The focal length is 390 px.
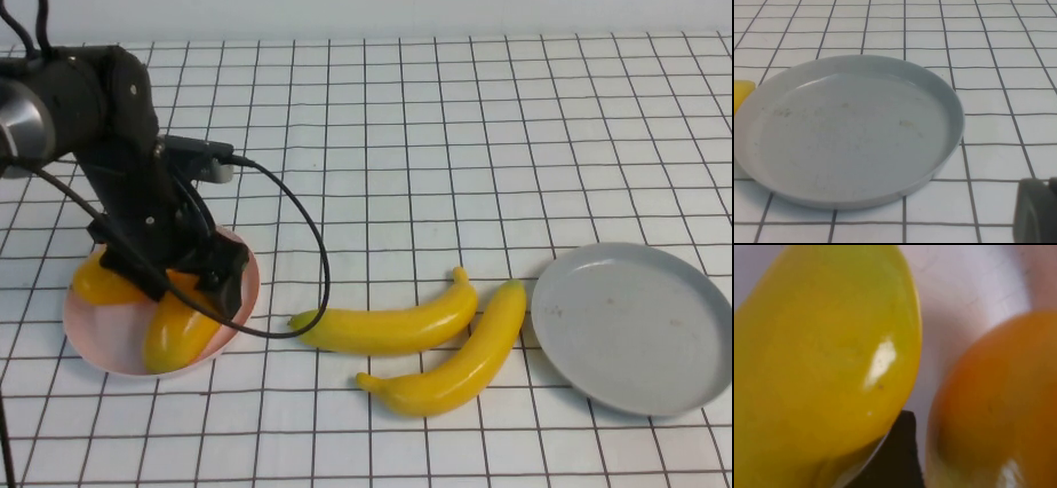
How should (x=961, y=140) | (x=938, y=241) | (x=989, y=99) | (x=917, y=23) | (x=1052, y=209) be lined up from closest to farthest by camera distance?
(x=1052, y=209)
(x=938, y=241)
(x=961, y=140)
(x=989, y=99)
(x=917, y=23)

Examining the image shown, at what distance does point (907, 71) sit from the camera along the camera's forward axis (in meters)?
0.411

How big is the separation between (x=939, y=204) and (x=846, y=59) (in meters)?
0.202

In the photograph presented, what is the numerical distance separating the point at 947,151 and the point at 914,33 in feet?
0.777

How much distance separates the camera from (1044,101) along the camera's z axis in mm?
399

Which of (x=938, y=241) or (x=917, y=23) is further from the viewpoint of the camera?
(x=917, y=23)

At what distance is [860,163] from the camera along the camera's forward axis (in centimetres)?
32.3

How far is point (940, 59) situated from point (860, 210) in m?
0.237

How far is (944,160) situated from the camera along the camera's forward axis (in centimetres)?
30.9

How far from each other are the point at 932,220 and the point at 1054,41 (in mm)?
324

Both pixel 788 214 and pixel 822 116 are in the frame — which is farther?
pixel 822 116

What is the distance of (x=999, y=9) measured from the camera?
1.891ft

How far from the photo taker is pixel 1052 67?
1.477 ft

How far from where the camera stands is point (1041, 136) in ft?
1.167

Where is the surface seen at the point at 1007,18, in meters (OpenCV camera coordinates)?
(0.153, -0.141, 0.553)

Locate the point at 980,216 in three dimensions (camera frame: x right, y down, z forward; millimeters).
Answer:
(62, 69, 286)

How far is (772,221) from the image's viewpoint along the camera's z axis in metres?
0.282

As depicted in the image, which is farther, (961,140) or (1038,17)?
(1038,17)

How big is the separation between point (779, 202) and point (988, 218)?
0.154 m

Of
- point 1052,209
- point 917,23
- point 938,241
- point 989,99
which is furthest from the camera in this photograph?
point 917,23

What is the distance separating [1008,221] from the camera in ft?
0.923

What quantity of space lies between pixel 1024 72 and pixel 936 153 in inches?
6.88

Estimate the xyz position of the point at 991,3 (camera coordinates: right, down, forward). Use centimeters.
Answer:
(14.1, -17.3, 59.3)
